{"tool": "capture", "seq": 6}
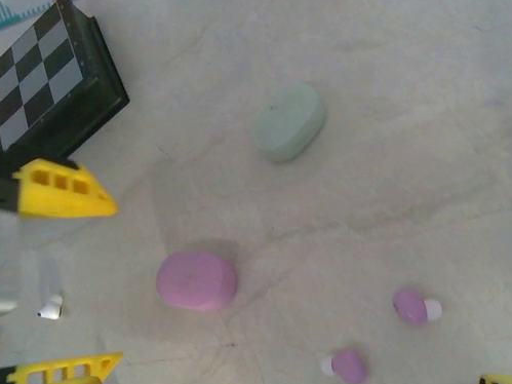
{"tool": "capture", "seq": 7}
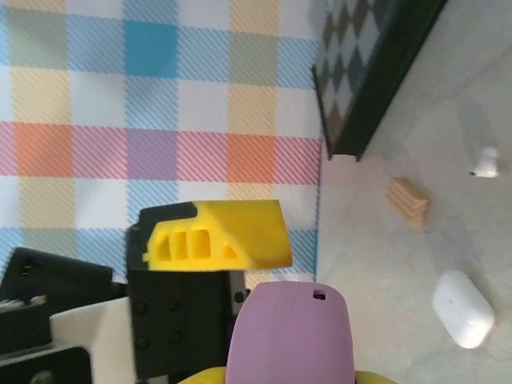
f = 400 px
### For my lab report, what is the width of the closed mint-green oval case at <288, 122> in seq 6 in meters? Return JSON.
{"answer_m": 0.057}

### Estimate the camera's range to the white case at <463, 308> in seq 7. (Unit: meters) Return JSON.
{"answer_m": 0.304}

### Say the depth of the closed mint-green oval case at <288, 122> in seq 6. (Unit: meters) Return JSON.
{"answer_m": 0.290}

